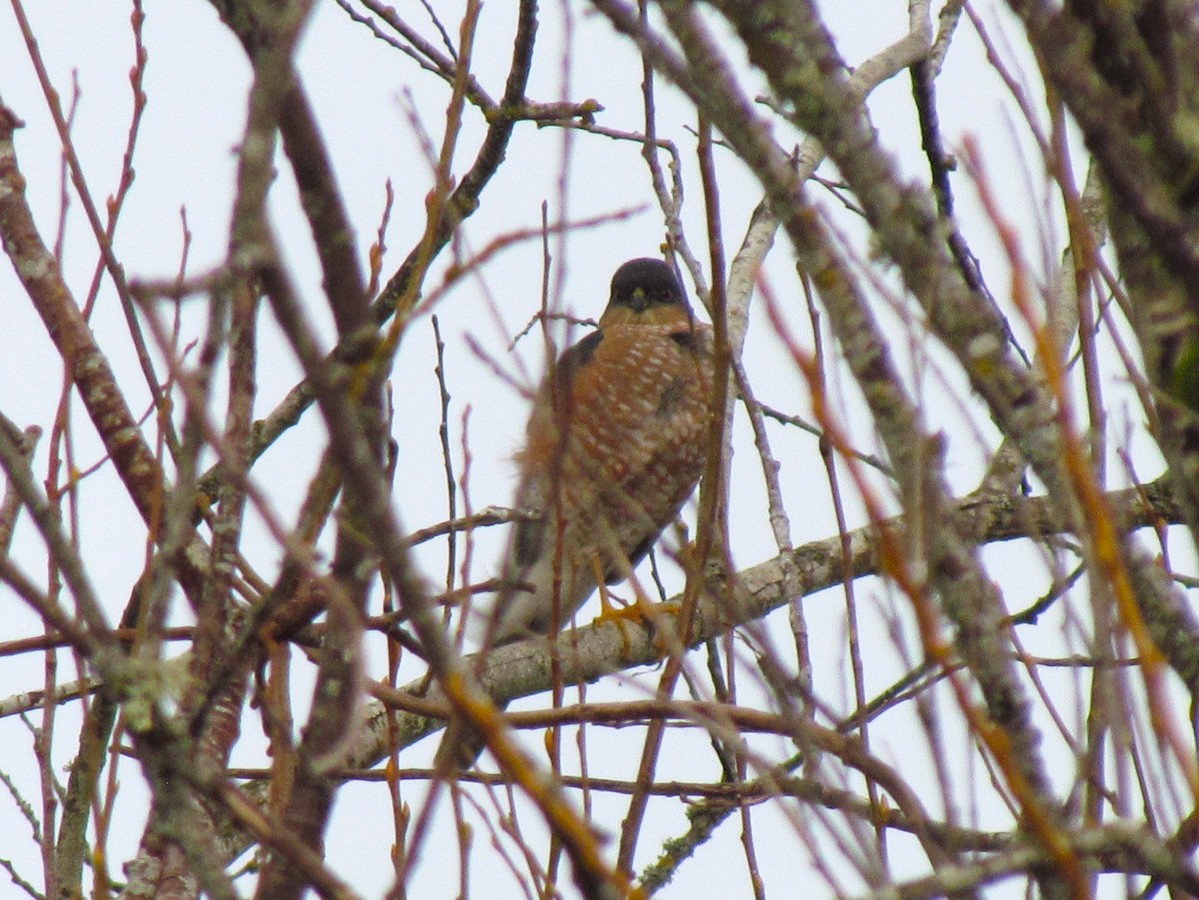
Operator: Compared to 0.8 feet, is the bird @ 603,460 wider?
Robot: Nope.
Operator: How much length does the bird @ 603,460 have?
Robot: 1.0 feet.
Operator: Tell me the distance from the viewpoint to the bird @ 603,460.
Robot: 4.1 feet.
